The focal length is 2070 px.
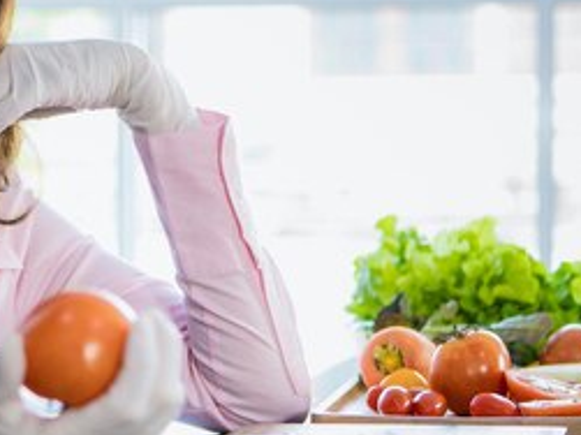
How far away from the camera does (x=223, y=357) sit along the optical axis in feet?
6.58

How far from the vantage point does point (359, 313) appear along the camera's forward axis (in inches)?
112

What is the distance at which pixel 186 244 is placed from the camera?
203 centimetres

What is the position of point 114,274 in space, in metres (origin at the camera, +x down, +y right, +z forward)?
(0.06, -0.17, 2.04)

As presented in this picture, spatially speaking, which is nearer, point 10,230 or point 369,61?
point 10,230

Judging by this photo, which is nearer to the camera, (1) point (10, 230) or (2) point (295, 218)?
(1) point (10, 230)

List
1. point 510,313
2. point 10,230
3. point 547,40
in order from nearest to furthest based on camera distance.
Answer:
point 10,230, point 510,313, point 547,40

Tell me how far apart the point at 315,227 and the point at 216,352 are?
166 inches

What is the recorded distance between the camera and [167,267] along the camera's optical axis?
248 inches

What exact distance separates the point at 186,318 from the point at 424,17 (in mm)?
4095

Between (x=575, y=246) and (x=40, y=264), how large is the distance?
4185mm

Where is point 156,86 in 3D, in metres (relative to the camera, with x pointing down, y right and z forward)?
(-0.12, -0.13, 1.96)

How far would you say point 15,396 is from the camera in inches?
40.7

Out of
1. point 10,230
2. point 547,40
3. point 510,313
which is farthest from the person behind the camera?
point 547,40

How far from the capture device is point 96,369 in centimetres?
103

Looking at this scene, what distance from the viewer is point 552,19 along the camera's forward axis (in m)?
5.89

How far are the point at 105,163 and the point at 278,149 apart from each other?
522 millimetres

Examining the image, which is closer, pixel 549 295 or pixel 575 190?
pixel 549 295

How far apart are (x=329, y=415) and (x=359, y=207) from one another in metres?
4.19

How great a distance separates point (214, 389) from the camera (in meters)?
2.02

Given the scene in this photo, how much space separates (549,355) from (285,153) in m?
3.86

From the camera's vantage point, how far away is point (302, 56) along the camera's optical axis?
615 centimetres

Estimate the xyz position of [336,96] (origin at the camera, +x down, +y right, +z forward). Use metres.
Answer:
(-0.36, 0.14, 6.17)
